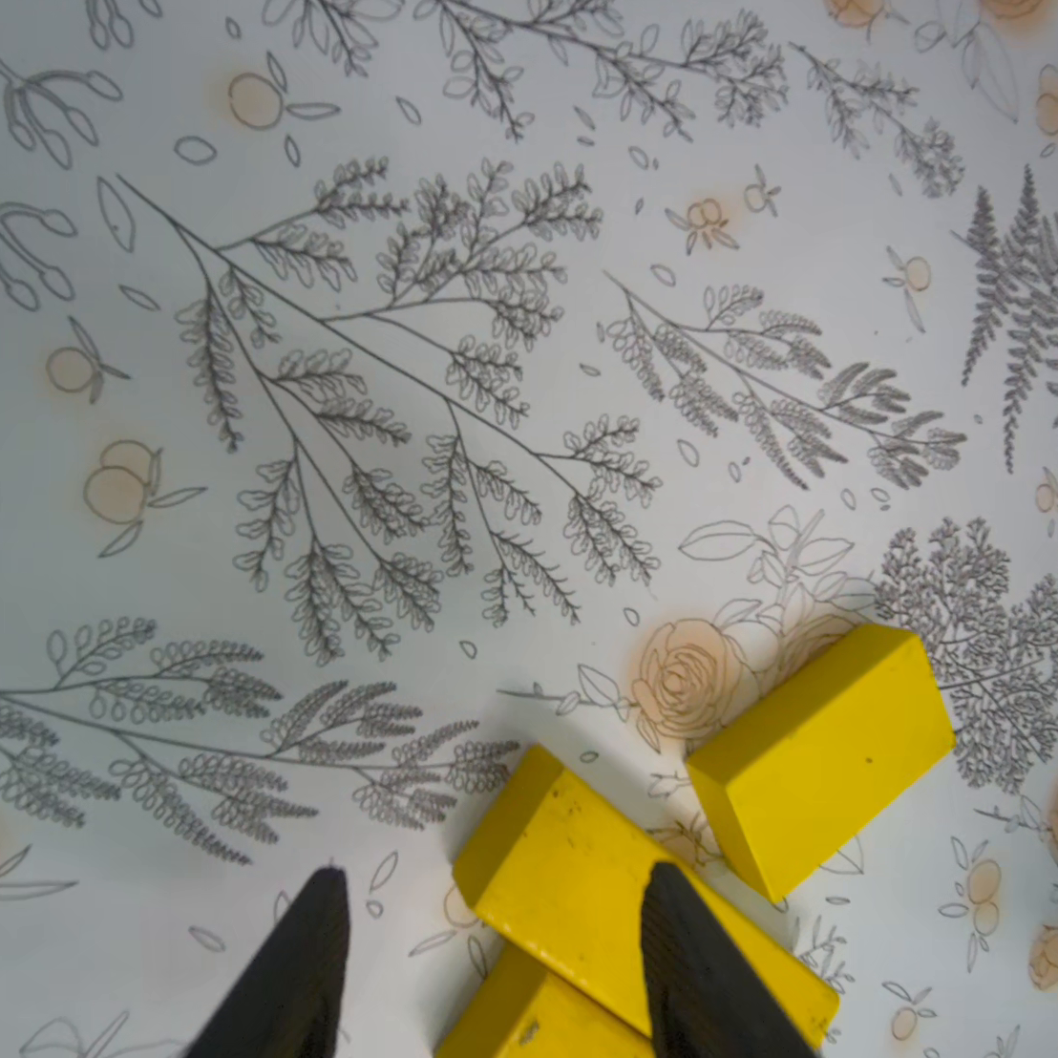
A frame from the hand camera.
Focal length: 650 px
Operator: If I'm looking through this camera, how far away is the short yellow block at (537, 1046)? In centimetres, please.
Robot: Looking through the camera, the short yellow block at (537, 1046) is about 12.1 centimeters away.
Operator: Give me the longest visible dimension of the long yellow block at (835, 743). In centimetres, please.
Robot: The longest measurement of the long yellow block at (835, 743) is around 6.3 centimeters.
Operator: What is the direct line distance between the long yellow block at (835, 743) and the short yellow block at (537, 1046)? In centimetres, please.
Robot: distance from the long yellow block at (835, 743) to the short yellow block at (537, 1046) is roughly 8.5 centimeters
